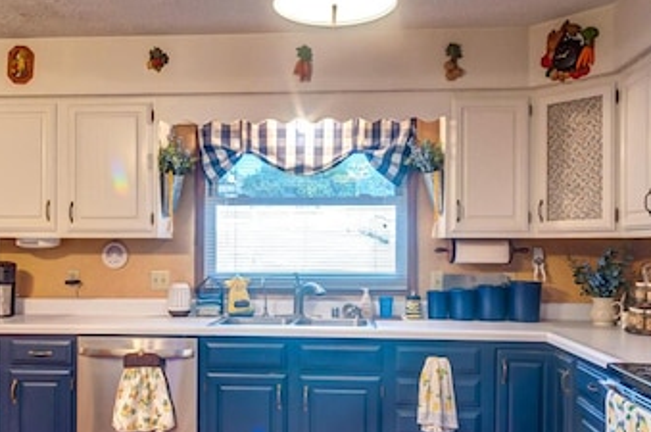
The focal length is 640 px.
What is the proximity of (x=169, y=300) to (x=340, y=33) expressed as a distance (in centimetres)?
174

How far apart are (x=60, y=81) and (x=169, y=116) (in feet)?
2.09

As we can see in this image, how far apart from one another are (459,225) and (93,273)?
214 centimetres

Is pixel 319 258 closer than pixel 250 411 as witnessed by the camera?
No

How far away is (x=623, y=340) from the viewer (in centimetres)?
277

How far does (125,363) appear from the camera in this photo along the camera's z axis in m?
3.05

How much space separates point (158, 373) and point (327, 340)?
0.83 meters

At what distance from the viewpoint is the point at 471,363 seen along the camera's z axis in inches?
119

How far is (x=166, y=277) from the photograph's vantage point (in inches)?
146

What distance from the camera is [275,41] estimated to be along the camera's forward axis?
351cm

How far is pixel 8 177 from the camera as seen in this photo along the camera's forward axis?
3.49 meters

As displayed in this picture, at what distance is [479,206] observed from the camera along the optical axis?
343cm

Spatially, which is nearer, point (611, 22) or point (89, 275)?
point (611, 22)

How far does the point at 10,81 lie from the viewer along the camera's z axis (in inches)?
138

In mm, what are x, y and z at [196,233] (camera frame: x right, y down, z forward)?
(-758, 103, 3721)

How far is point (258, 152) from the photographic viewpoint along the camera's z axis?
11.6ft

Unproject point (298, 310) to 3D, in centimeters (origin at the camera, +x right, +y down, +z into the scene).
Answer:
(-15, 52, 349)

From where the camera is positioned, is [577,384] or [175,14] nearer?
[577,384]

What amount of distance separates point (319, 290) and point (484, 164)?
1114 millimetres

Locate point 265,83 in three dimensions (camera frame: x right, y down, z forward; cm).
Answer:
(-33, -72, 351)

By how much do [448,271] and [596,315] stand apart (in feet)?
2.59
